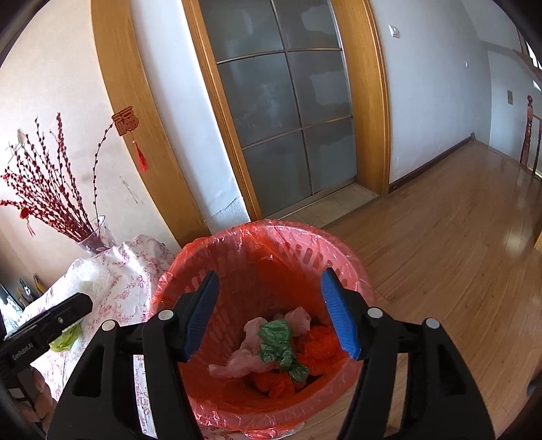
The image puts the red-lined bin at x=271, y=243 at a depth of 13 inches.
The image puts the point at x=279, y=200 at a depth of 55 inches.
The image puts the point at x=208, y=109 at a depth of 27 inches.
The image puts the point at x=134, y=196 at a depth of 28 inches.
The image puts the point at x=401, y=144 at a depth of 48 inches.
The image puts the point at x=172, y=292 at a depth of 10 inches.
